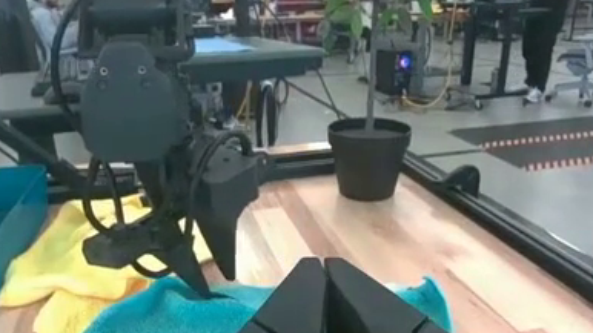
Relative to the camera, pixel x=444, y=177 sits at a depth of 0.75 metres.
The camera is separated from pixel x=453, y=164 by 3.36 metres.
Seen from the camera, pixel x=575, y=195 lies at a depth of 2.89 metres.
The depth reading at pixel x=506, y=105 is 4.89 metres.
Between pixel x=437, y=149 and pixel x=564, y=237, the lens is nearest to pixel x=564, y=237.
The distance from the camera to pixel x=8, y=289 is 0.48 metres.
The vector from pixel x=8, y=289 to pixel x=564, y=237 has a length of 2.54 metres.
